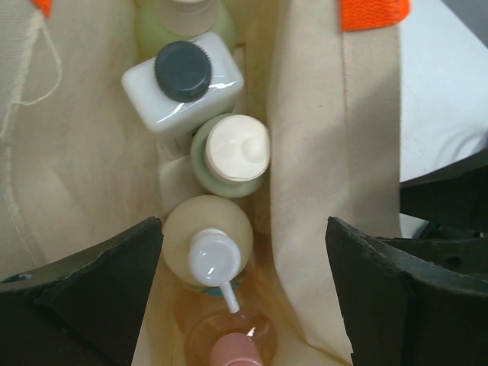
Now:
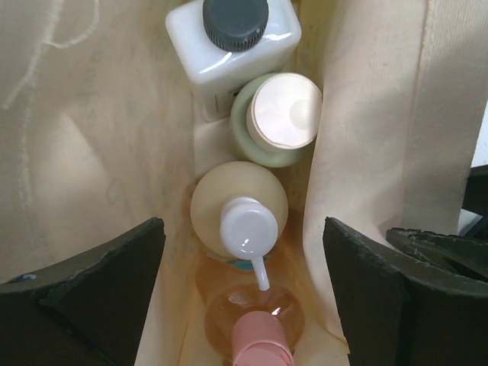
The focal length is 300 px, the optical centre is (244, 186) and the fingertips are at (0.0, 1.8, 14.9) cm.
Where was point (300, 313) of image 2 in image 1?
[274, 331]
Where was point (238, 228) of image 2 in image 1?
[204, 258]
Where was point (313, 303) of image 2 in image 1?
[289, 320]
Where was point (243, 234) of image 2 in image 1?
[209, 263]
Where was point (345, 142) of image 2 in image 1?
[299, 172]
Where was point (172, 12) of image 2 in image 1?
[128, 71]
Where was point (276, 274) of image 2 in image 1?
[248, 296]
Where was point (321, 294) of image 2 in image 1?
[297, 309]
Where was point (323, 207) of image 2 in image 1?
[288, 230]
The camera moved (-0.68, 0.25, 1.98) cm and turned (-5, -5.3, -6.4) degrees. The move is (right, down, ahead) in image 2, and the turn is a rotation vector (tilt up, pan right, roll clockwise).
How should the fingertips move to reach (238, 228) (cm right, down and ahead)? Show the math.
Match in image 1: (204, 258)
Lens distortion: small, but the point shifts too little to triangulate reliably
Depth ≈ 15.3 cm
Right of the camera = (x − centre x) × depth ÷ focal length = (238 − 244) × 15.3 ÷ 300 = -0.3 cm
Down from the camera = (y − centre y) × depth ÷ focal length = (228 − 186) × 15.3 ÷ 300 = 2.1 cm
From the fingertips = (right, down, depth) − fingertips = (-0.3, 2.1, 15.3) − (0.0, 1.8, 14.9) = (-0.3, 0.3, 0.4) cm
Between the fingers? yes
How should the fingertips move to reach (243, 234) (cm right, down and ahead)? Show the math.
Match in image 1: (209, 263)
Lens distortion: small
Without the rotation = (209, 263) rotated by (5, 5.3, 6.4) degrees = (231, 232)
Shift in x = 231 − 243 = -12 px
Pixels from centre = 231 − 244 = -13 px
Depth = (focal length × move right − pixels from centre × move ahead) ÷ shift = (300 × (-0.68) − (-13) × 1.98) ÷ (-12) = (-204 − (-25.74)) ÷ (-12) = -178.26 ÷ (-12) = 14.9 cm
Right of the camera = (x − centre x) × depth ÷ focal length = (243 − 244) × 14.9 ÷ 300 = 0.0 cm
Down from the camera = (y − centre y) × depth ÷ focal length = (234 − 186) × 14.9 ÷ 300 = 2.4 cm
From the fingertips = (right, down, depth) − fingertips = (0.0, 2.4, 14.9) − (0.0, 1.8, 14.9) = (0.0, 0.6, 0.0) cm
Between the fingers? yes
